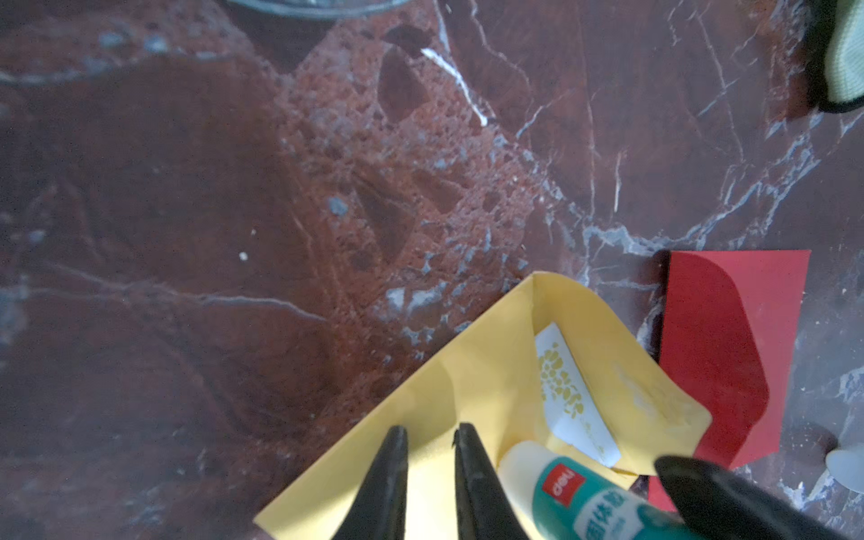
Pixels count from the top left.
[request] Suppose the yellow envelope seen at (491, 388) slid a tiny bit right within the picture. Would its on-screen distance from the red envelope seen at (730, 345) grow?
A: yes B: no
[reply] B: no
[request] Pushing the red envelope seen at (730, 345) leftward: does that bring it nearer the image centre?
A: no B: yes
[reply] B: yes
